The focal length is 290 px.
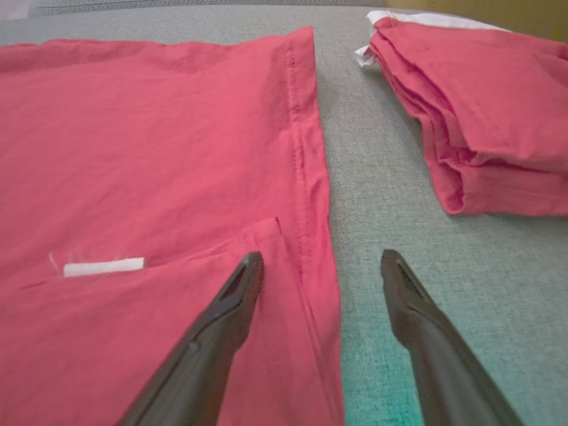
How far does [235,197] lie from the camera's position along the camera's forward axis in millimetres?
136

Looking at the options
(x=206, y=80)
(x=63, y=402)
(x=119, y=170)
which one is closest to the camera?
(x=63, y=402)

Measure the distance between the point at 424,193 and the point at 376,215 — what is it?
0.098 feet

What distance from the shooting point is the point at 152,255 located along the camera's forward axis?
11.9 cm

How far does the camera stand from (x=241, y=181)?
142 millimetres

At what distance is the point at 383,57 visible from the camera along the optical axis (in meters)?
0.166

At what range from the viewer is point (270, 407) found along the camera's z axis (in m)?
0.086

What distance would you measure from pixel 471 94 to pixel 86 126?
19.4 centimetres

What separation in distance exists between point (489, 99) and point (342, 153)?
0.236 ft

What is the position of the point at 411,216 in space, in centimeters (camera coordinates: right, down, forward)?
(6.0, 0.1, 13.2)

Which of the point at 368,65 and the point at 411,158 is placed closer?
the point at 411,158

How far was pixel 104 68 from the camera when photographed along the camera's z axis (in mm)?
202

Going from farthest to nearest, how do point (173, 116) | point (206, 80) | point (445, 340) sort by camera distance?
point (206, 80) → point (173, 116) → point (445, 340)

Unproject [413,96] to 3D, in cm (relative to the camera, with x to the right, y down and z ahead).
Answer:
(6.6, -6.0, 14.7)

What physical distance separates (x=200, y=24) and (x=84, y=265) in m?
0.225

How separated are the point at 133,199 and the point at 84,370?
71 mm

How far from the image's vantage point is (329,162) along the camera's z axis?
0.152 m

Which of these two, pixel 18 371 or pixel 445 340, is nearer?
pixel 445 340

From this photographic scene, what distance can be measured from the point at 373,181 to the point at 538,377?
106mm

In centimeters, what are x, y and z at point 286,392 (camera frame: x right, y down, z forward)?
(0.0, 5.6, 8.7)

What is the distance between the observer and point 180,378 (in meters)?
0.061

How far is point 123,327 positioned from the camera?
0.323ft
